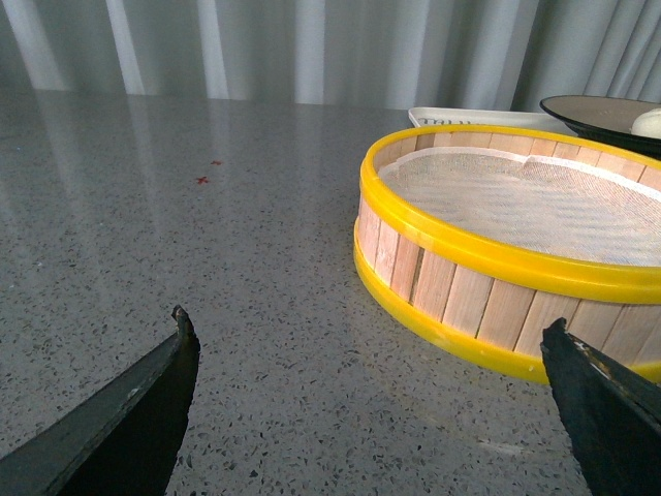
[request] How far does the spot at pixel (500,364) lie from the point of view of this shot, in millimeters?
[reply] 199 mm.
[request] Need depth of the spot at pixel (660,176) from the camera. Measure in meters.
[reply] 0.290 m.
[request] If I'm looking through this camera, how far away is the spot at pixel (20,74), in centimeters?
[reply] 67.6 cm.
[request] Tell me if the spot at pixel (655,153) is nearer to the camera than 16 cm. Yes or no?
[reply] No.
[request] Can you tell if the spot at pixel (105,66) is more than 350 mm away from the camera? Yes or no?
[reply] Yes.
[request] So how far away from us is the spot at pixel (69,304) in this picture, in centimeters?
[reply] 23.2 cm.
